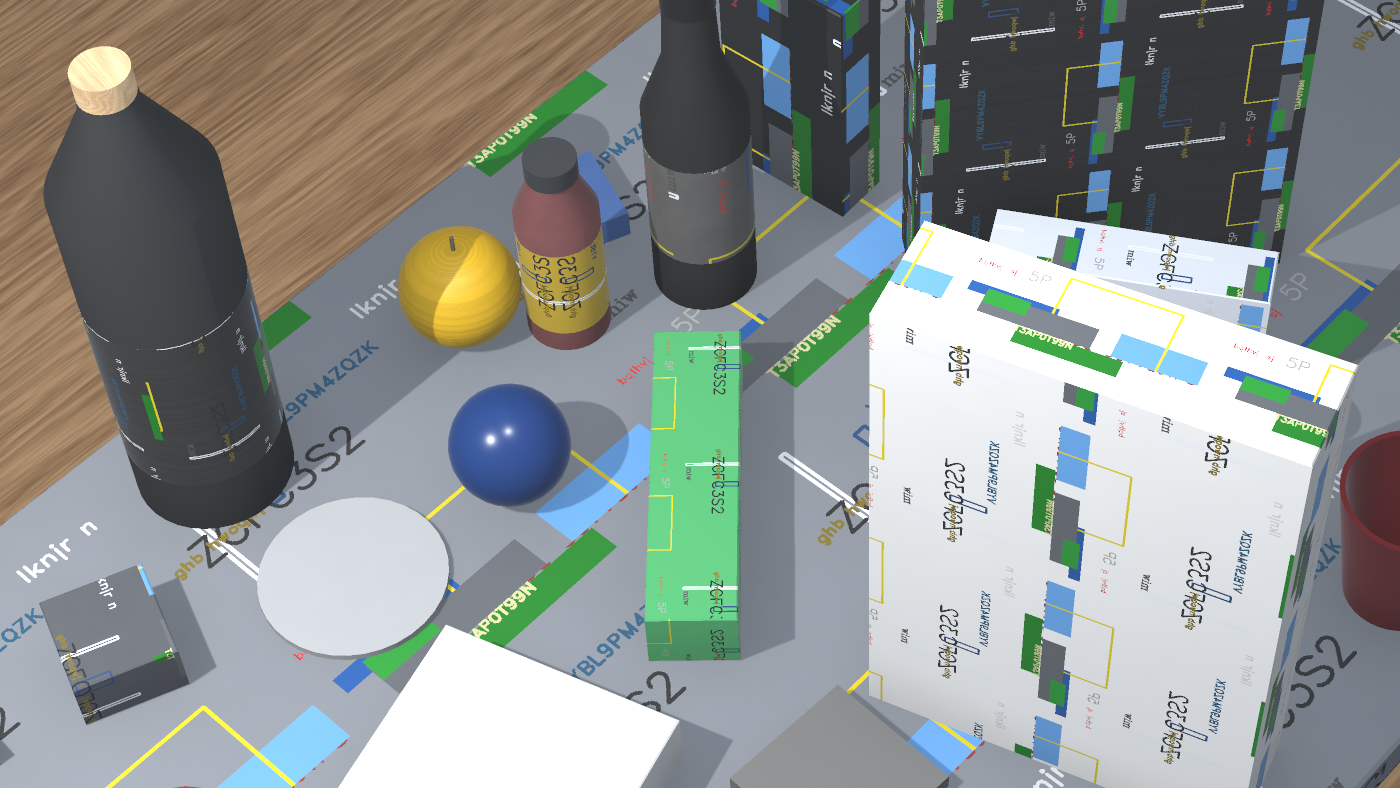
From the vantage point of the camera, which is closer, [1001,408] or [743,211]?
[1001,408]

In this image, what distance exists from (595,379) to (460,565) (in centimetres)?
14.4

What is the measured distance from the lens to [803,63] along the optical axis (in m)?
1.631

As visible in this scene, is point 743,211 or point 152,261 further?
point 743,211

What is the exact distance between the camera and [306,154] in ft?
8.662

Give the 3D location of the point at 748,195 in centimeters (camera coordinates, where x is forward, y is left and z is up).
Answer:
(161.7, -2.7, 11.1)

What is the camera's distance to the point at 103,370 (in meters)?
1.504

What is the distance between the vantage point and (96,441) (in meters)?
2.445

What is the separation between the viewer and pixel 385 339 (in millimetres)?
1665

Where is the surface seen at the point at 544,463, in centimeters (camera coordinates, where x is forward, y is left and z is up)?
(154.6, 8.3, -3.7)

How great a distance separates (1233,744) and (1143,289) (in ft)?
0.937

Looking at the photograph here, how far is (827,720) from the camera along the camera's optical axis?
4.862 feet

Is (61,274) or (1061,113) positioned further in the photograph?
(61,274)

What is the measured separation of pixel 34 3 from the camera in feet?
9.120

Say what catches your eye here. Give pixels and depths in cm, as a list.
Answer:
- box (1091,516): 129.4 cm

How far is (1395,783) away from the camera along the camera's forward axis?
218.5cm

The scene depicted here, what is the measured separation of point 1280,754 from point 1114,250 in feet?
0.941

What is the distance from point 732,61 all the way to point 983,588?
43.0 cm
